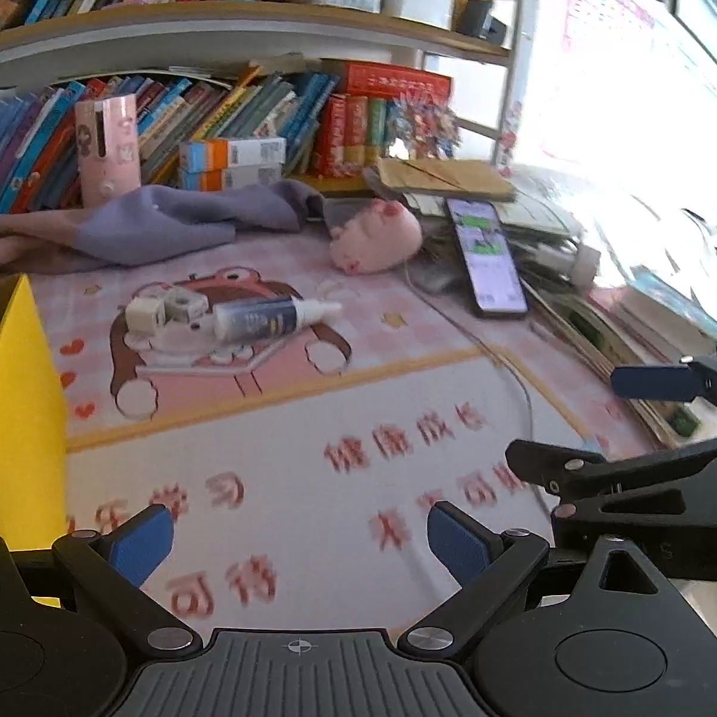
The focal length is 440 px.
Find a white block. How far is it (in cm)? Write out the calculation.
Position in the image: (146, 311)
Edges: (145, 296), (145, 335)
Size in the image = 335 - 296 = 39 px
Actual size: about 3.5 cm
Depth = focal length * actual size / size in the image = 440 * 3.5 / 39 = 39.5 cm
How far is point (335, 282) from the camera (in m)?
0.470
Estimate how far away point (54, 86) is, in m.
0.426
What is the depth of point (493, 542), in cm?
9.2
